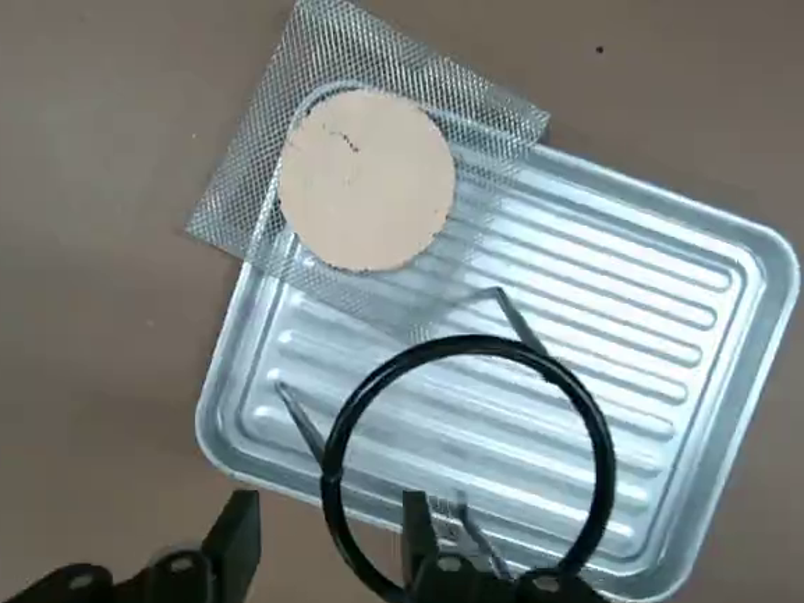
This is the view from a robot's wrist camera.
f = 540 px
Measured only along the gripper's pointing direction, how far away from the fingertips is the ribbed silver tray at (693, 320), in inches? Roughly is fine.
5
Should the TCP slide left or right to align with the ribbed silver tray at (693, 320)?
right
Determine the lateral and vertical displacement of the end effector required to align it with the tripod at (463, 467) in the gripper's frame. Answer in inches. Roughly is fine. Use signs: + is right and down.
[2, 1]
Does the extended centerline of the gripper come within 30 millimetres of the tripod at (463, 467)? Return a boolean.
False
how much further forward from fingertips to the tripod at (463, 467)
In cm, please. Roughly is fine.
12
